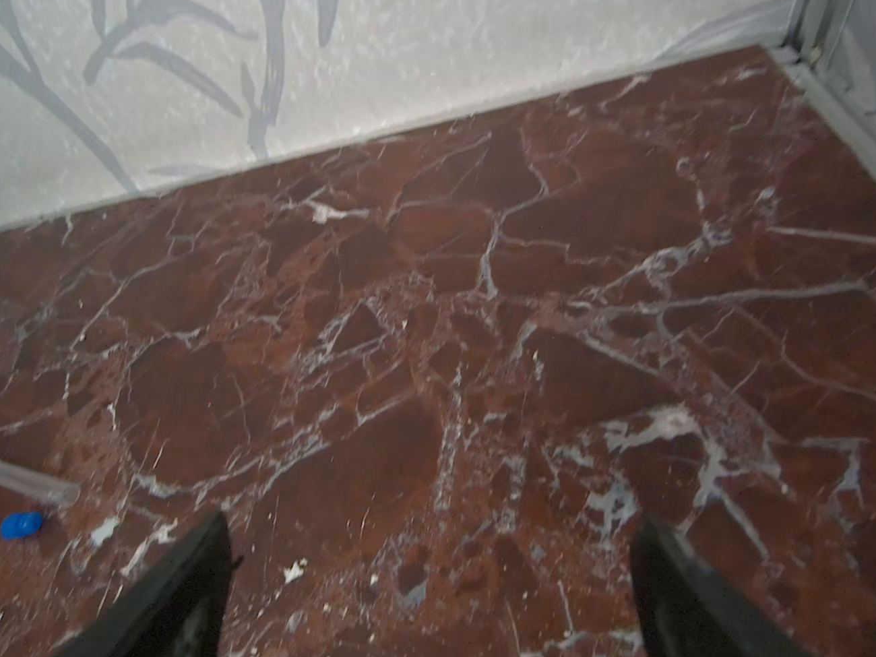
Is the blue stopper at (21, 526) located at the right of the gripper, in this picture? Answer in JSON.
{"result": false}
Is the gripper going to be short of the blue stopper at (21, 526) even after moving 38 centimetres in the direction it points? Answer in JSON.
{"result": false}
